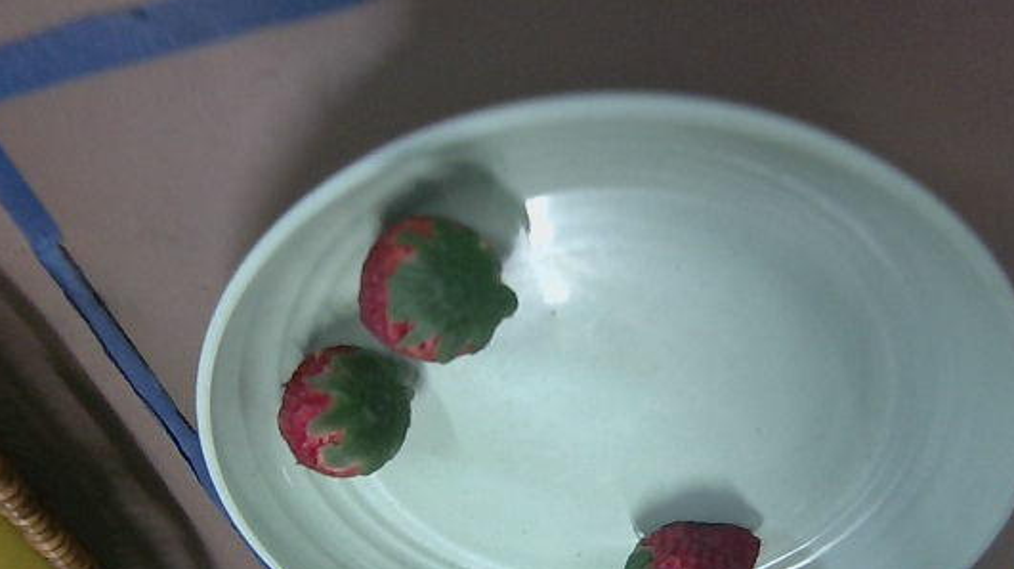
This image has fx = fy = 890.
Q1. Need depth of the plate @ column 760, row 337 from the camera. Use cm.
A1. 20.6

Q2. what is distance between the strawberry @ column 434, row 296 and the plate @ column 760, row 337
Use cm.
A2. 7.8

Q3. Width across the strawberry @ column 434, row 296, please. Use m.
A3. 0.030

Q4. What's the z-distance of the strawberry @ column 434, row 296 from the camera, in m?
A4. 0.176

